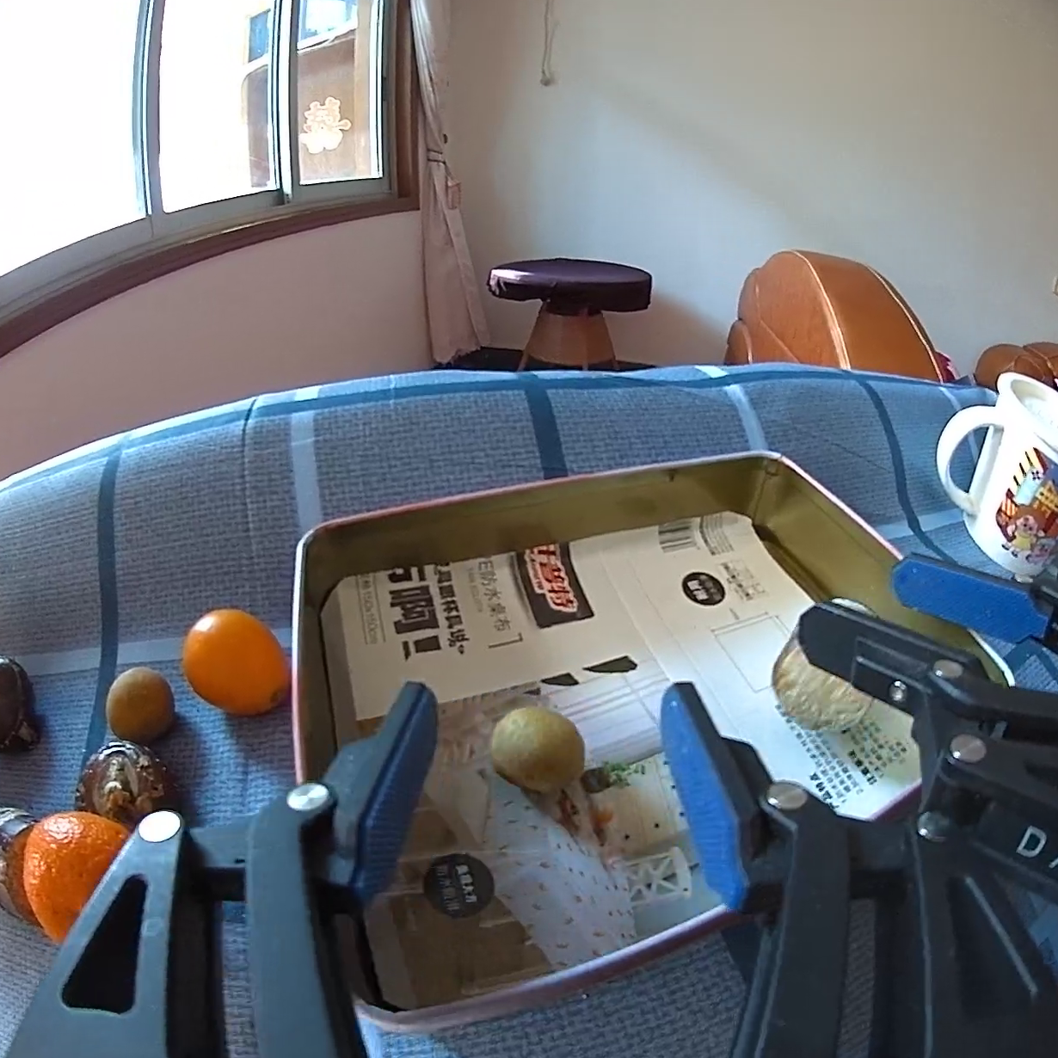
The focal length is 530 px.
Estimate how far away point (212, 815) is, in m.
0.129
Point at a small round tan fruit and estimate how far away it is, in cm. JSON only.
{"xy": [535, 744], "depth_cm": 14.0}
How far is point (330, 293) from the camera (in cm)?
145.0
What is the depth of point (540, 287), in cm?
163.7
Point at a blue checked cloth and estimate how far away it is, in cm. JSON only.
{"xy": [133, 553], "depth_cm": 18.0}
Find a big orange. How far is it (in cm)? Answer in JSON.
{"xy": [234, 662], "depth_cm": 14.9}
